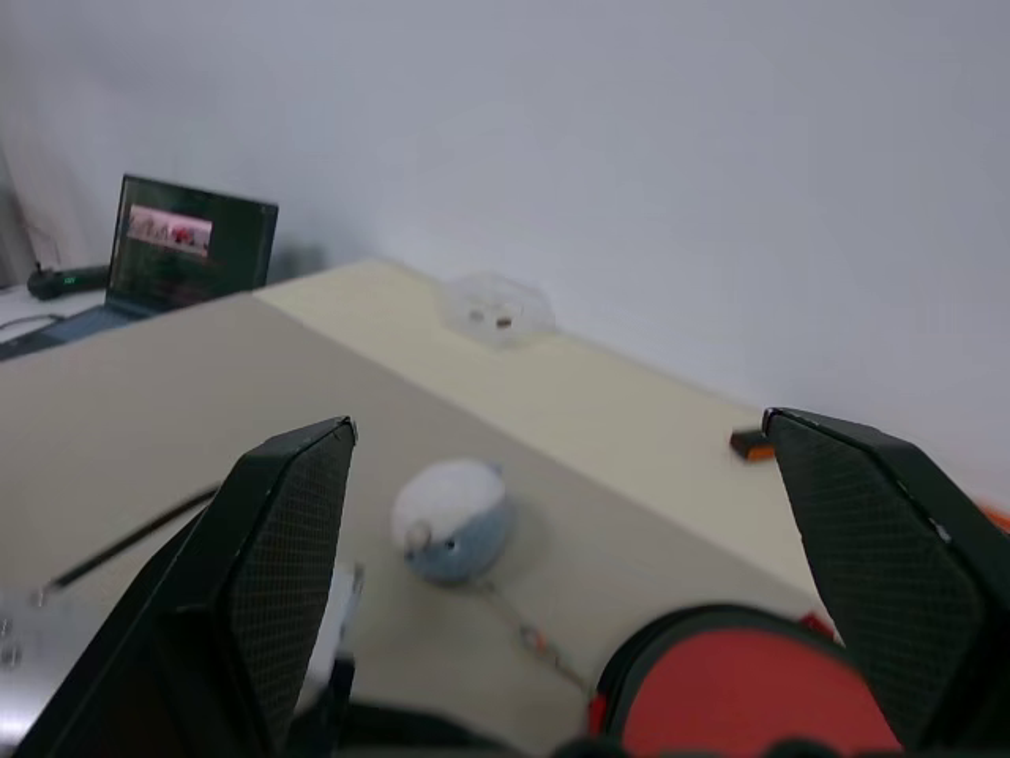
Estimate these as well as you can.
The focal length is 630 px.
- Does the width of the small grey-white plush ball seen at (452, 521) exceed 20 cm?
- no
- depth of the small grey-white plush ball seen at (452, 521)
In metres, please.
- The camera is separated from the small grey-white plush ball seen at (452, 521) by 0.367 m.
